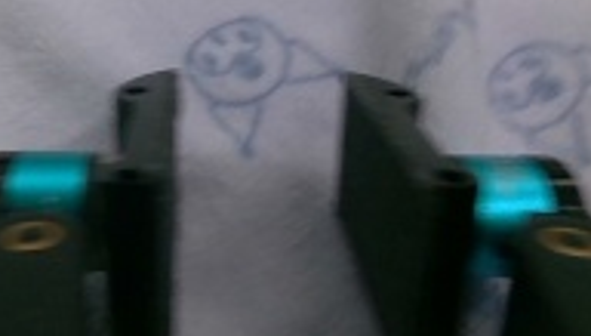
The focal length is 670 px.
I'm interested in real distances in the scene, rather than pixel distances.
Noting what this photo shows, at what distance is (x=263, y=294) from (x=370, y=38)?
53 mm

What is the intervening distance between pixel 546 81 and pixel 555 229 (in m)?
0.056

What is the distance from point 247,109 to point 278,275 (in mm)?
26

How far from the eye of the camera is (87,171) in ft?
0.248

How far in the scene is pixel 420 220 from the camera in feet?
0.255

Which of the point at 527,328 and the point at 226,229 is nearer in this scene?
the point at 527,328

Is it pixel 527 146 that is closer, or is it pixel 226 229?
pixel 226 229

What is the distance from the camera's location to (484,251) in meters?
0.081

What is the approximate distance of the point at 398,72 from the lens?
0.115 metres

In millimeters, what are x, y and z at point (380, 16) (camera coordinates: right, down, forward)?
(15, -28, 124)

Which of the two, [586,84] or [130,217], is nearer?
[130,217]

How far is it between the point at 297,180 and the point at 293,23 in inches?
1.33

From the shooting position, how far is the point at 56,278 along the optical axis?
0.061 m

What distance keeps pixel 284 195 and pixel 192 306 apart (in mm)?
21

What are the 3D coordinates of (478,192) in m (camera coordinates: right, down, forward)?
(0.020, 0.003, 0.079)

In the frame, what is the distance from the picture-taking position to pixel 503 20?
0.134 m

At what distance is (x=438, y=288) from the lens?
8.0 centimetres

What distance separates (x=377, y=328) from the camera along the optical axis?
0.308ft

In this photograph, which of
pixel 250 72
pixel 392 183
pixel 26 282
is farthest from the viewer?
pixel 250 72

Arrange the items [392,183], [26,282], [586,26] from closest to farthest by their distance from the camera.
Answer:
[26,282] → [392,183] → [586,26]

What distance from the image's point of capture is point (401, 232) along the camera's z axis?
0.082 m

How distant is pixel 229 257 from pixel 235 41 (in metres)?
0.039

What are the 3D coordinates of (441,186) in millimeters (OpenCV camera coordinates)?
(15, 2, 76)
